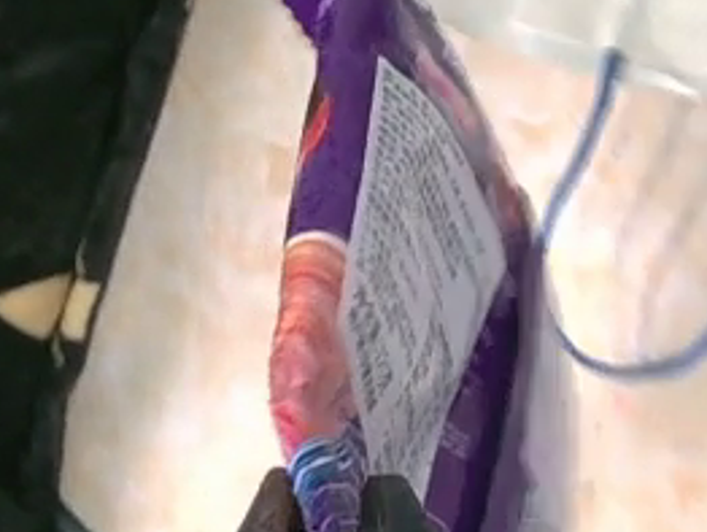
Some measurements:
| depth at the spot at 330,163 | 14.7 centimeters |
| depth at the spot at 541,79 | 43.8 centimeters |
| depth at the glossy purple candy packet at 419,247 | 16.1 centimeters |
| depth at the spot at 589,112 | 41.9 centimeters |
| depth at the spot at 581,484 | 39.9 centimeters |
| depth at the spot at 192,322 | 57.2 centimeters |
